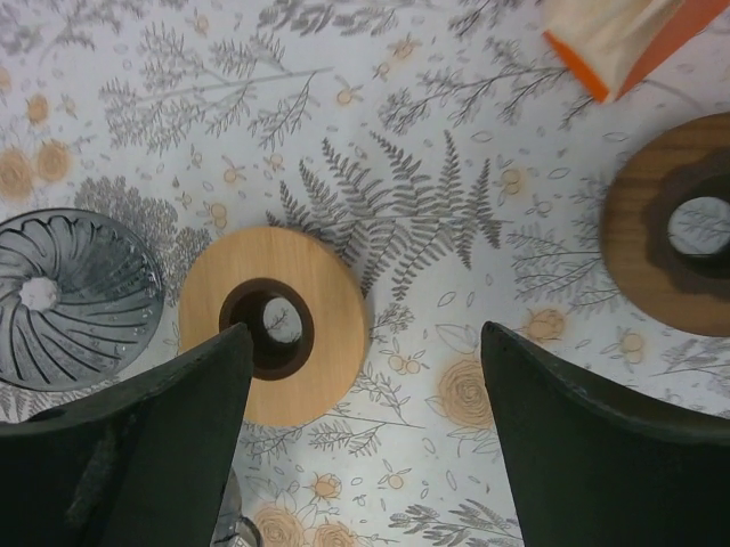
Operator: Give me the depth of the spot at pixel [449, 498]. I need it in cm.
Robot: 27.1
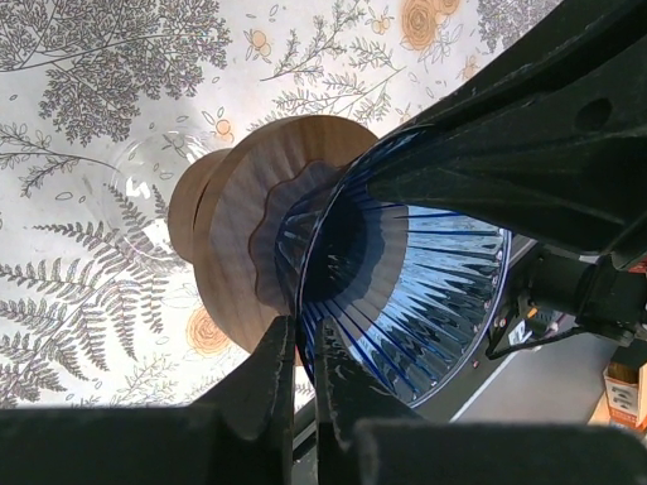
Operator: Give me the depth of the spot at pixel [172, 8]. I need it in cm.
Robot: 28.1
